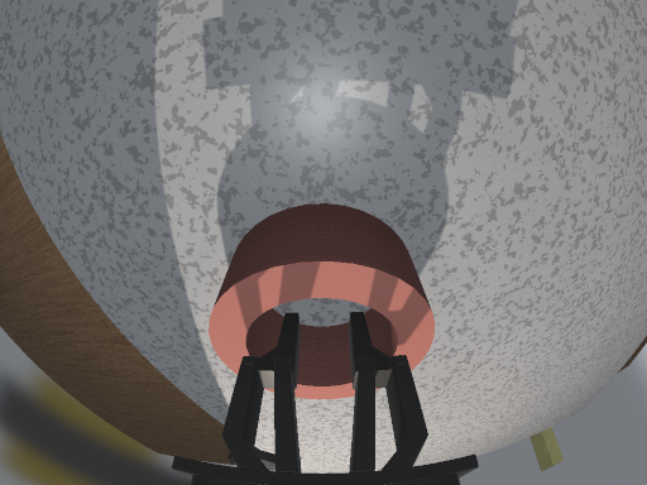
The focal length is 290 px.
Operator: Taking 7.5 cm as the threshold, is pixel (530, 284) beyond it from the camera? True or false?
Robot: true
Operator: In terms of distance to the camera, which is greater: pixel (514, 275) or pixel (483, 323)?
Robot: pixel (483, 323)
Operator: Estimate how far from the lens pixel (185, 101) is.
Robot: 11.4 cm
